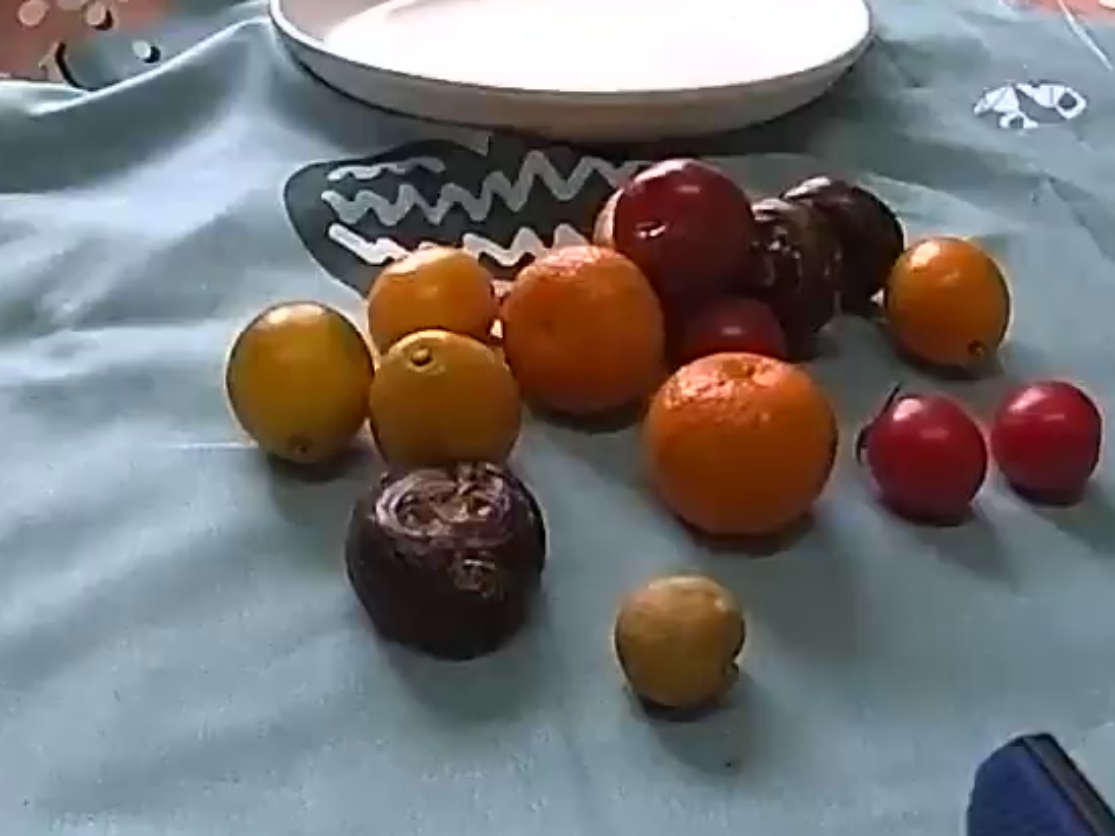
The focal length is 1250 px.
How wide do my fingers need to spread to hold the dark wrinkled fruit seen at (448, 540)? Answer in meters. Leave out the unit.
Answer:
0.042
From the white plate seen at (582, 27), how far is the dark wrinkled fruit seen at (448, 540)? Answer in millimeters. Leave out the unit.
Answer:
353
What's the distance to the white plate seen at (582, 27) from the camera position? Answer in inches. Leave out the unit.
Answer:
21.7
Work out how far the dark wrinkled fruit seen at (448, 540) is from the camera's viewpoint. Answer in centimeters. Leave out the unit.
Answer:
26.3
